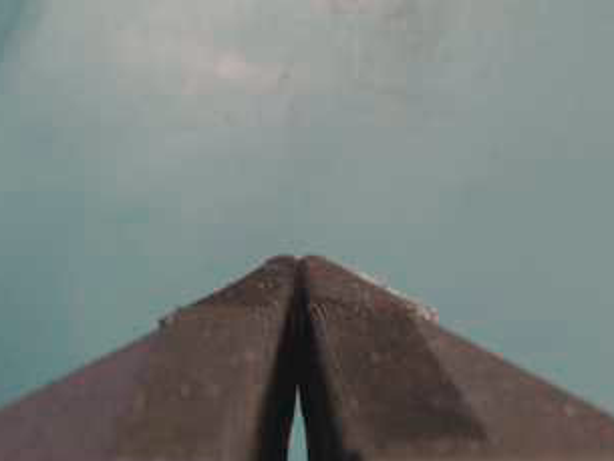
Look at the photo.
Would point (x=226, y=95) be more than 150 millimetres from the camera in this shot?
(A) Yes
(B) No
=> A
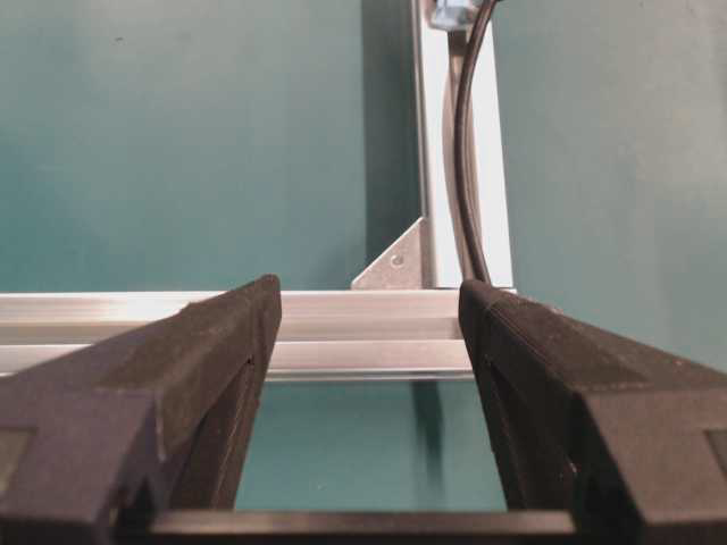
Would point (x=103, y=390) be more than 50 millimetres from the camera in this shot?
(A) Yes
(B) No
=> A
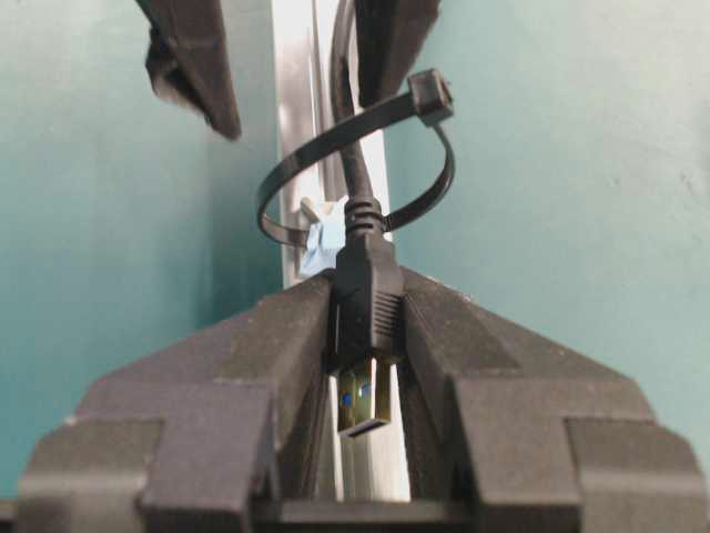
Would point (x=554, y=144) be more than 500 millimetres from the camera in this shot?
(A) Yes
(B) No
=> B
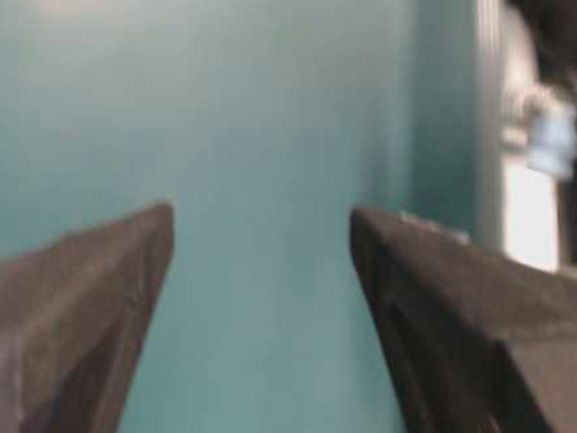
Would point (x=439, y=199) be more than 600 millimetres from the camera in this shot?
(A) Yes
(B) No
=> B
